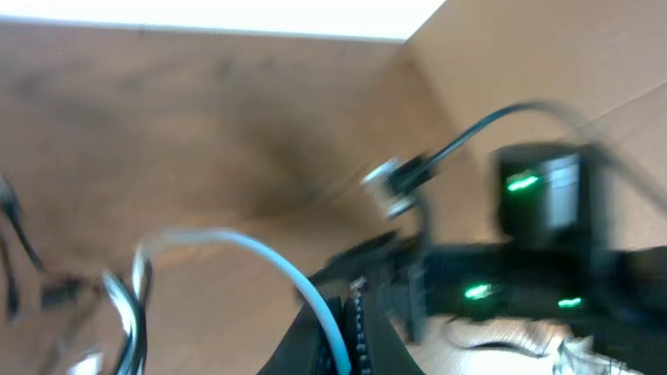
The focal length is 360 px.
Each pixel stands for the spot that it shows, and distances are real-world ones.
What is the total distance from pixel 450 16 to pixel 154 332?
0.87 metres

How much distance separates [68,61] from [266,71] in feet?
0.93

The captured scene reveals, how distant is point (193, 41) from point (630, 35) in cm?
75.6

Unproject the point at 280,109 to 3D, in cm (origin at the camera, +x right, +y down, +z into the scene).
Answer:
(-9.0, -13.2, 61.7)

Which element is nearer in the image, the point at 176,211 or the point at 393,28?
the point at 176,211

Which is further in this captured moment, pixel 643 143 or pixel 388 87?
pixel 388 87

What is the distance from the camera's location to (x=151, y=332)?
38.7 centimetres

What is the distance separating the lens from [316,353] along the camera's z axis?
66 millimetres

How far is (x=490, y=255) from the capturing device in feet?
0.86

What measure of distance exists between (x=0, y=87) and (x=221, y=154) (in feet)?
0.81

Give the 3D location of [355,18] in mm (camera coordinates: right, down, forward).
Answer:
(46, -360, 766)

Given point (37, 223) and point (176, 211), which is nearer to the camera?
point (37, 223)

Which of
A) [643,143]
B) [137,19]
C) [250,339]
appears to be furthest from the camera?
[643,143]

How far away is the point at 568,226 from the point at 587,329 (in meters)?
0.06

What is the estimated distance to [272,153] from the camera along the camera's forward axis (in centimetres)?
57.0

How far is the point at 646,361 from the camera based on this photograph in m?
0.19

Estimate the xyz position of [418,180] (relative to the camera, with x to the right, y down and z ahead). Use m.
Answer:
(0.065, -0.006, 0.277)

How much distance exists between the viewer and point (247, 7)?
1.968 ft

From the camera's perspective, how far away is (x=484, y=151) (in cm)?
87.0

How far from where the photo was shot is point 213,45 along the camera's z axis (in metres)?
0.60

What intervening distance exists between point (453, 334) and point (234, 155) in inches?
18.34

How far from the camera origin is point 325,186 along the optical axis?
23.65 inches

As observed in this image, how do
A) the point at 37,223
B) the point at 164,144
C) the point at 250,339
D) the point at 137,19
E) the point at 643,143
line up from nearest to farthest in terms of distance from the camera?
the point at 37,223, the point at 250,339, the point at 164,144, the point at 137,19, the point at 643,143
